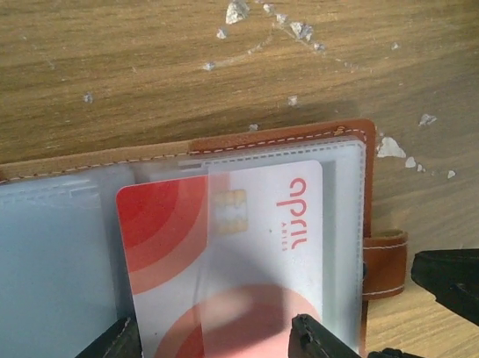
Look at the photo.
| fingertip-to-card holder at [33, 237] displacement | 0.042 m left / 0.033 m up / 0.003 m back. |
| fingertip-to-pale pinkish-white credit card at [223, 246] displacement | 0.002 m right / 0.026 m up / 0.006 m forward. |
